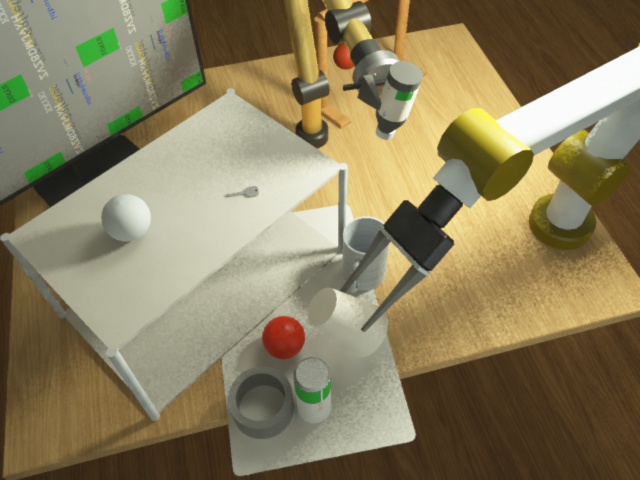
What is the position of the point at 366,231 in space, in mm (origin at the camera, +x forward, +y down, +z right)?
(1068, -15, 83)

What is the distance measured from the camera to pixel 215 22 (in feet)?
9.433

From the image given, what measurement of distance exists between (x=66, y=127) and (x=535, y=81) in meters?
2.075

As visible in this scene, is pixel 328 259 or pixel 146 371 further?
pixel 328 259

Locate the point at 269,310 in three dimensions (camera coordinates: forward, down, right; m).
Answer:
(1.053, 0.124, -0.089)

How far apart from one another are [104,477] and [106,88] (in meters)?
1.074

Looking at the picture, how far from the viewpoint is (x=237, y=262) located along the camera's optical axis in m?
1.115

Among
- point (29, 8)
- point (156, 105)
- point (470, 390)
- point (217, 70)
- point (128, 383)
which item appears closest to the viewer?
point (128, 383)

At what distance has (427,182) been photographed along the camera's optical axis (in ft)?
4.053

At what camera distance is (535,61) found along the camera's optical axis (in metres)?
2.659

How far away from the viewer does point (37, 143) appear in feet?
3.602

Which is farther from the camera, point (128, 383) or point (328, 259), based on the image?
point (328, 259)

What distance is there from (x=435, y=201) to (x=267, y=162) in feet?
0.921

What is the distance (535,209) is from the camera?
1144mm

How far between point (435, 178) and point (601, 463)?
1.217 metres

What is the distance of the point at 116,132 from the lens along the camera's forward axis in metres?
1.215

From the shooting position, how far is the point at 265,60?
1.482 metres

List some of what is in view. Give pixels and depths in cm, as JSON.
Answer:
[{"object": "ball", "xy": [342, 57], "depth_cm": 128.8}, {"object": "bottle", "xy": [397, 97], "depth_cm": 86.7}]
